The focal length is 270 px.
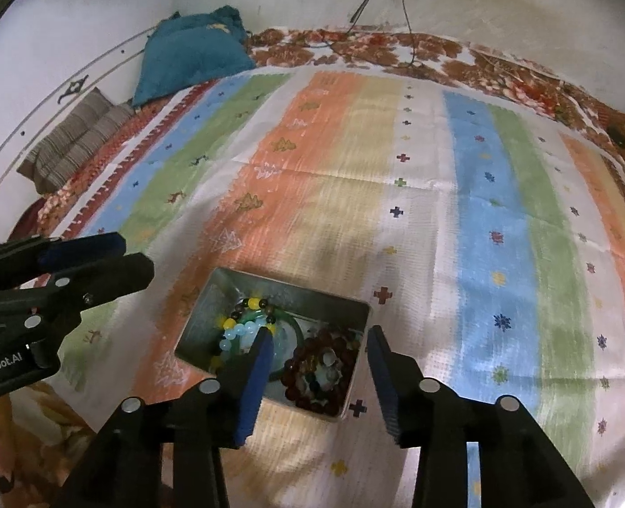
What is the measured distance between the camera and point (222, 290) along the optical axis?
0.804 ft

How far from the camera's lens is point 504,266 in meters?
0.267

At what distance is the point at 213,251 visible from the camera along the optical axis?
12.20 inches

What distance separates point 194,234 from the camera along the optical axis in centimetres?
33.0

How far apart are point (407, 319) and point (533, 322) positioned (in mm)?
156

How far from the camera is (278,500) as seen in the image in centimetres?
14.5

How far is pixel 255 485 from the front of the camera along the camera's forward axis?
0.156 metres

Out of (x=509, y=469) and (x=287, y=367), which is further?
(x=287, y=367)

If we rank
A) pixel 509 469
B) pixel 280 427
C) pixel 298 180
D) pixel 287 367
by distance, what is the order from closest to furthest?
pixel 509 469
pixel 280 427
pixel 287 367
pixel 298 180

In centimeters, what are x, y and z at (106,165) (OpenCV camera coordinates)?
(-49.0, -21.6, 48.9)

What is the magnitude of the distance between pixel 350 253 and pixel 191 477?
0.894ft

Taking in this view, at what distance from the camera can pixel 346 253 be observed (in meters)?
0.300

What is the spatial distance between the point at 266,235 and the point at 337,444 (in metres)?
0.235

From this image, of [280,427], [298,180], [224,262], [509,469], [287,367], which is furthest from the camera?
[298,180]

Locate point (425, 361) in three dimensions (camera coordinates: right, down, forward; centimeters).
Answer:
(9.9, 9.4, 21.3)

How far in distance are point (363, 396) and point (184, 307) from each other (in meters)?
0.205

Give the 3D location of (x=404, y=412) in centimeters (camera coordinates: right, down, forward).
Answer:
(2.6, 4.5, 6.6)

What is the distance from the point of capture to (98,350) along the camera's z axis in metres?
0.248

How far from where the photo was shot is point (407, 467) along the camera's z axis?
164mm

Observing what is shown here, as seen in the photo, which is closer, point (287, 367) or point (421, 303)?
point (287, 367)

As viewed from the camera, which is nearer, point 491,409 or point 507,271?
point 491,409

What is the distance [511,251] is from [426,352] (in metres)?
0.183

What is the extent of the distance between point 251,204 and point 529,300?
1.204 feet
